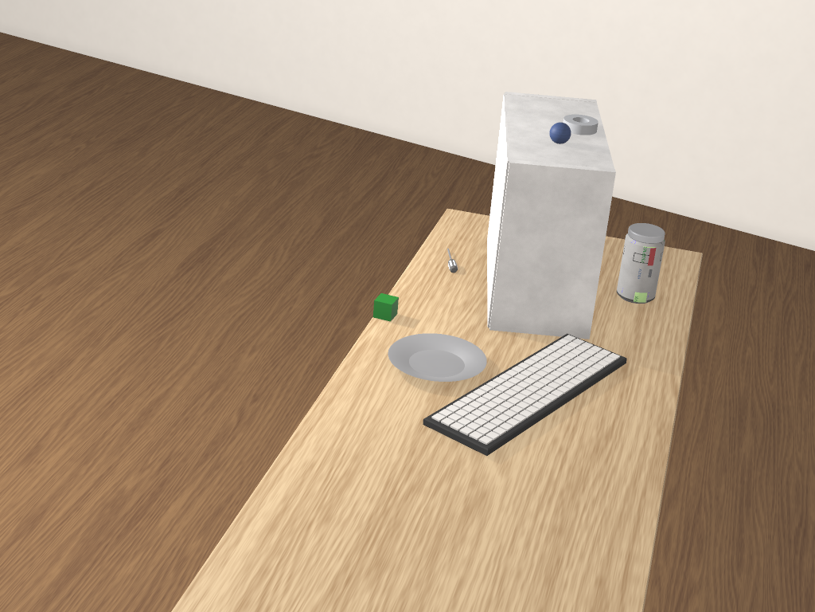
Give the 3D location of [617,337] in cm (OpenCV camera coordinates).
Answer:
(39.7, 6.0, 241.6)

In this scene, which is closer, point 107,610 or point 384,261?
point 107,610

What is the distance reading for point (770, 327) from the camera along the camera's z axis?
13.264 ft

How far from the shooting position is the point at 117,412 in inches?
129.89

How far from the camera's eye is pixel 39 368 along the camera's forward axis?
3467 mm

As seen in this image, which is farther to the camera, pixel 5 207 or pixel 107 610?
pixel 5 207

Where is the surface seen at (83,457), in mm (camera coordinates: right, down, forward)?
(-789, 369, 3104)

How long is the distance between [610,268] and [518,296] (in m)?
0.402

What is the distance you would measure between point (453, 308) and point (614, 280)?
0.389 metres

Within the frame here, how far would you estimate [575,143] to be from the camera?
237.5 centimetres

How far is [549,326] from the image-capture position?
7.850ft

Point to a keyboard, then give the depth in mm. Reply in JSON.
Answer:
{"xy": [524, 394], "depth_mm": 2164}

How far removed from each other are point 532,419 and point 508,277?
350 millimetres

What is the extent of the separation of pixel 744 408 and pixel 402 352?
63.69 inches

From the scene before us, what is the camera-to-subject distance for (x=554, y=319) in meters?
2.386

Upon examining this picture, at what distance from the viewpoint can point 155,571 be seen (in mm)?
2743

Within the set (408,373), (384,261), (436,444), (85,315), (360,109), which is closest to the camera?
(436,444)

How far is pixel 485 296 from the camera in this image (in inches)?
99.74
